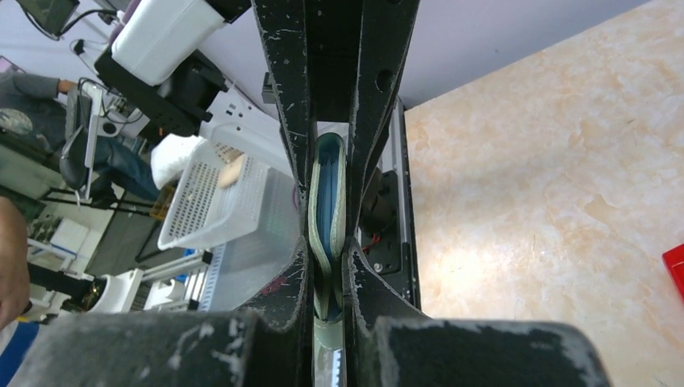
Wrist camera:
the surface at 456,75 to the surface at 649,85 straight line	323 mm
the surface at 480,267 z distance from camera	473 mm
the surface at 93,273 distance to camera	3357 mm
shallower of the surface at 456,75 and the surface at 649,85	the surface at 649,85
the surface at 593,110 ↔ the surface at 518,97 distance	116 mm
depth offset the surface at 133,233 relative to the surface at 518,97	2705 mm
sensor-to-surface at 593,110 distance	493 mm
